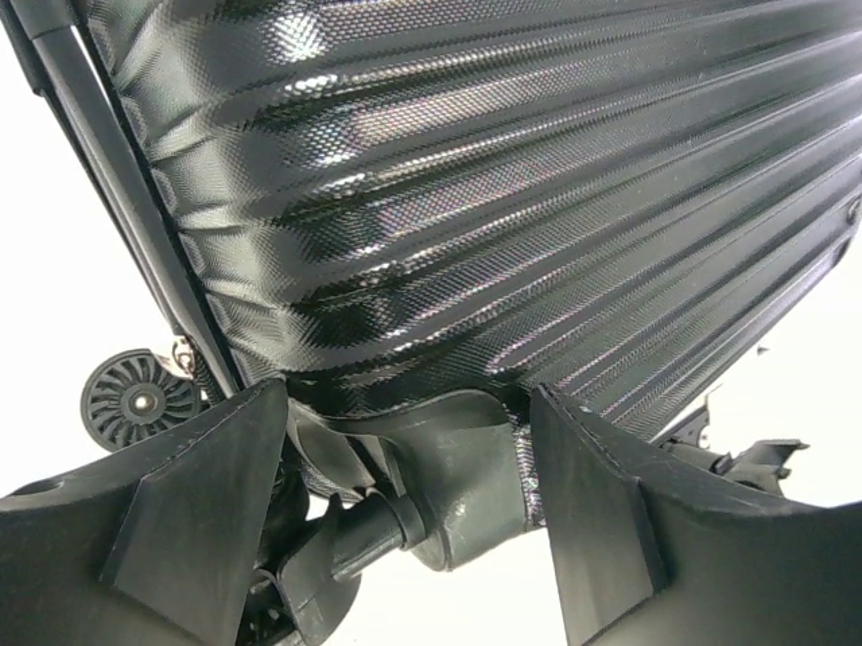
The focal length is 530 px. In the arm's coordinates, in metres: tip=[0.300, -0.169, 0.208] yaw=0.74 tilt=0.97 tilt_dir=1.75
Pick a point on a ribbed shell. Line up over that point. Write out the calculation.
Ribbed shell: at (472, 202)
Where the gripper would land: (412, 389)
Error right in the picture ≈ 0.003 m
Error up in the picture ≈ 0.050 m
Picture right, in the arm's axes = (cos(yaw), sin(yaw)) = (cos(0.74), sin(0.74)) = (0.738, 0.674)
Picture up, in the arm's axes = (-sin(yaw), cos(yaw)) = (-0.674, 0.738)
Move = error right · picture right + error up · picture up = 0.003 · (0.738, 0.674) + 0.050 · (-0.674, 0.738) = (-0.031, 0.039) m
New position = tip + move = (0.300, -0.169) + (-0.031, 0.039) = (0.269, -0.130) m
Length of the move = √((-0.031)² + 0.039²) = 0.050 m
Lined up to begin with (within 0.02 m)? 0.050 ≥ 0.02, so no
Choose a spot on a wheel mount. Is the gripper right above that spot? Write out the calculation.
Wheel mount: at (463, 483)
Where the gripper would land: (412, 389)
Error right in the picture ≈ 0.010 m
Error up in the picture ≈ -0.027 m
Picture right, in the arm's axes = (cos(yaw), sin(yaw)) = (cos(0.74), sin(0.74)) = (0.738, 0.674)
Picture up, in the arm's axes = (-sin(yaw), cos(yaw)) = (-0.674, 0.738)
Move = error right · picture right + error up · picture up = 0.010 · (0.738, 0.674) + (-0.027) · (-0.674, 0.738) = (0.026, -0.013) m
New position = tip + move = (0.300, -0.169) + (0.026, -0.013) = (0.326, -0.182) m
Length of the move = √(0.026² + (-0.013)²) = 0.029 m
Lined up (within 0.02 m)? 0.029 ≥ 0.02, so no
